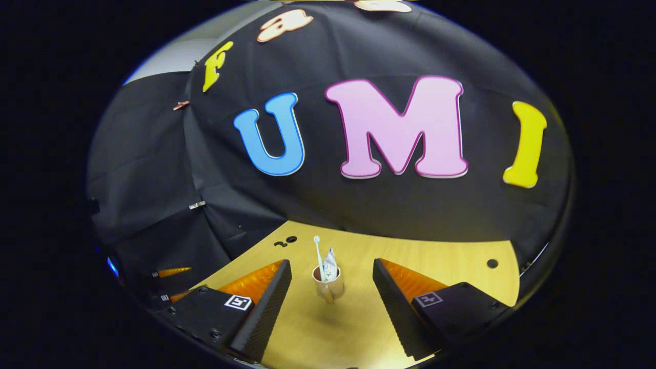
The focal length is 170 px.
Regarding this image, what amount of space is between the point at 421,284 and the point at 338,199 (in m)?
0.48

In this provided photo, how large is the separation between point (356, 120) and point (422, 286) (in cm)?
41.3

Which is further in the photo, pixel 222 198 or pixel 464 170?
pixel 222 198

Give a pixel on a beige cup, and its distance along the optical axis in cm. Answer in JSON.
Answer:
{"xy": [328, 288], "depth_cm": 33.7}

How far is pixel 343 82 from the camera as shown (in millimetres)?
344

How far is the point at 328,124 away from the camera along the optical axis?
16.57 inches

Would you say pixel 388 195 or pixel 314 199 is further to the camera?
pixel 314 199

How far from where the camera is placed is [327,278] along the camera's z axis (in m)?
0.34

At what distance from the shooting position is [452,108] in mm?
268

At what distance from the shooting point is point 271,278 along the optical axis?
10.6 cm

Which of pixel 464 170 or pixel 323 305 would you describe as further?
pixel 323 305

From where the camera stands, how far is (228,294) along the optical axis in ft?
0.22

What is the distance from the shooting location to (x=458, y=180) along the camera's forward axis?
0.35 metres

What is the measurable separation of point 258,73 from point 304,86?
213mm

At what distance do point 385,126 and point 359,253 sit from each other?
1.666 feet

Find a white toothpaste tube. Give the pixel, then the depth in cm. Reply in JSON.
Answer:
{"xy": [331, 266], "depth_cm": 35.2}

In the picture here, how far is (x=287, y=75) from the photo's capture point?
376 mm

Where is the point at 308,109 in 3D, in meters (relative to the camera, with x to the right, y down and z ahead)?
(-0.056, -0.257, 0.417)

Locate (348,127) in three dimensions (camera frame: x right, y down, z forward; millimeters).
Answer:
(52, -184, 405)
